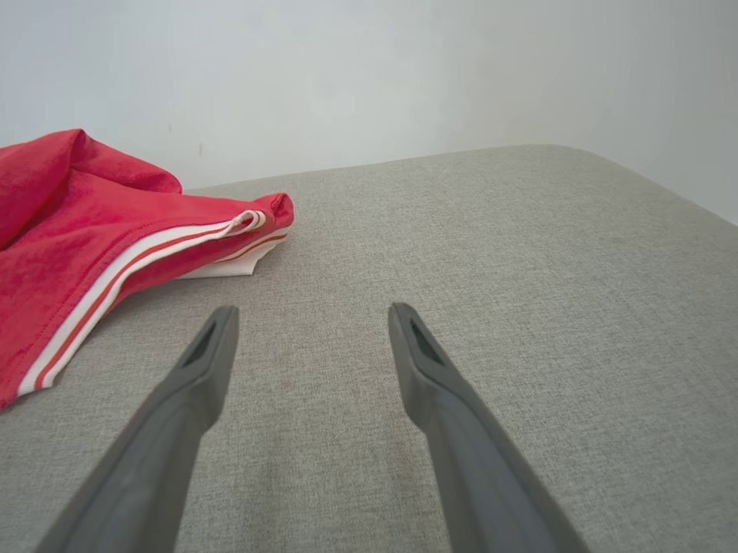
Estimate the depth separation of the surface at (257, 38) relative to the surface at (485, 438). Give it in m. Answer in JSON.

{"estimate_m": 0.420}

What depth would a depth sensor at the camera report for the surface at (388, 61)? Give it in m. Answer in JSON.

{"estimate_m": 0.530}

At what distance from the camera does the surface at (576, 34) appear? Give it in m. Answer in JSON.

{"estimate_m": 0.550}

